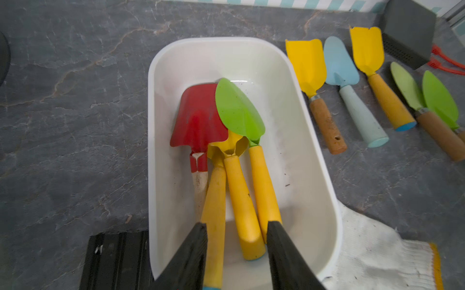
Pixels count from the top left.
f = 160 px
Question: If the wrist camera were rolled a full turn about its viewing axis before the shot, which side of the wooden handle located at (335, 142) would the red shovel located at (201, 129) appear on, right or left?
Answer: left

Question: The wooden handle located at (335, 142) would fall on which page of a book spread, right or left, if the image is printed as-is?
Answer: right

